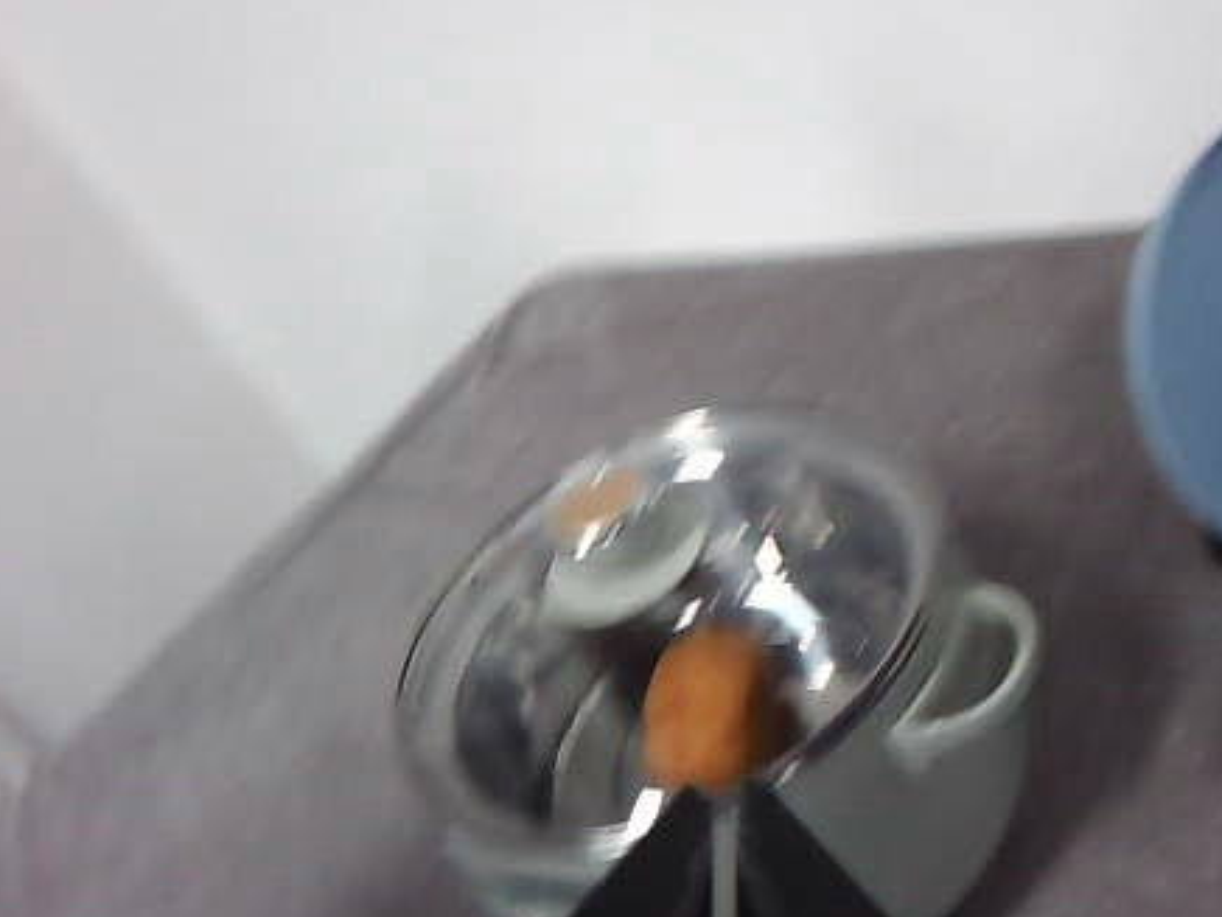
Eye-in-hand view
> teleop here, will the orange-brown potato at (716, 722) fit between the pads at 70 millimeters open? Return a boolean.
True
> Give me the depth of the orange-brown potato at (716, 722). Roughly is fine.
About 51 centimeters
